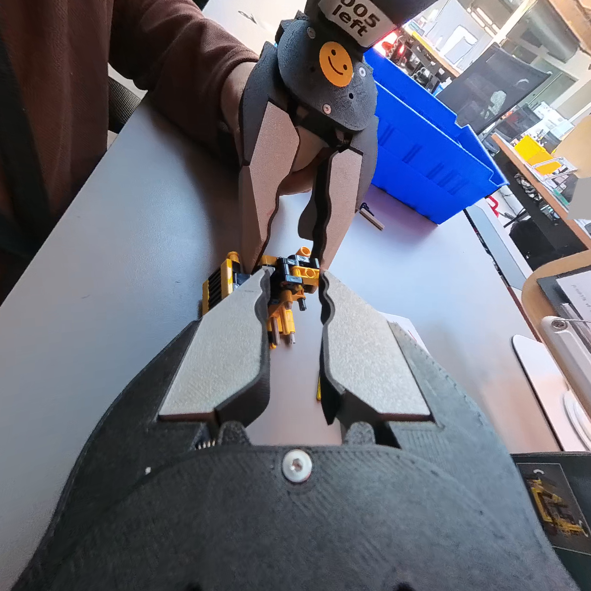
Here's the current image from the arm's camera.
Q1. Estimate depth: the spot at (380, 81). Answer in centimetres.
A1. Roughly 41.9 cm.

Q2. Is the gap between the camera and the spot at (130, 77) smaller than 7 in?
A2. no

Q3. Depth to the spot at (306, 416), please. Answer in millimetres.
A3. Somewhere near 163 mm.

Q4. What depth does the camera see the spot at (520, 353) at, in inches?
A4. I'd say 13.1 in.

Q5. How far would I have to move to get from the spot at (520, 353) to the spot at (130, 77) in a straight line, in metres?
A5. Roughly 0.562 m in a straight line.

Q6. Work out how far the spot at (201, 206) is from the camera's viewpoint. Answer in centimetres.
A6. It's roughly 21.3 cm from the lens.

